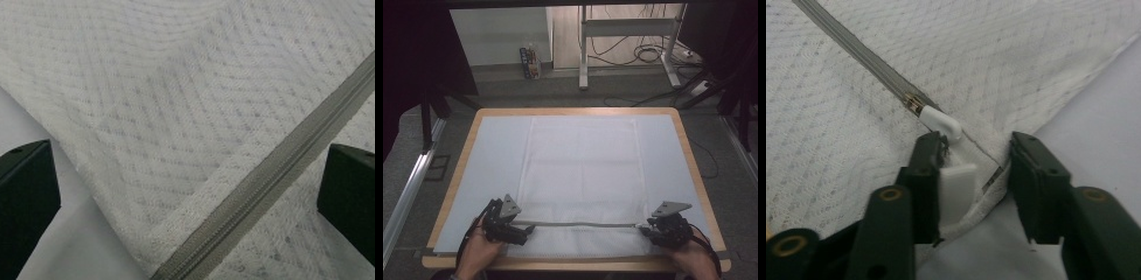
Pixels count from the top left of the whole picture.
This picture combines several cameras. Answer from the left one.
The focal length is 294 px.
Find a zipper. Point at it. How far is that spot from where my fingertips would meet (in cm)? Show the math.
Where the fingertips would meet: pixel (194, 167), depth ≈ 11.2 cm
Zipper: pixel (259, 195), depth ≈ 12.1 cm
Forward = object depth − fingertip depth = 12.1 − 11.2 = 0.9 cm
Right of the fingertips ≈ 2.8 cm
Down from the fingertips ≈ 1.2 cm
Straight-line distance = √(forward² + right² + down²) = √(0.9² + 2.8² + 1.2²) = 3.2 cm
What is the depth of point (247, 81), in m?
0.143
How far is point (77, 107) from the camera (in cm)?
14.3
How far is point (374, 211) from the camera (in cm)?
7.1
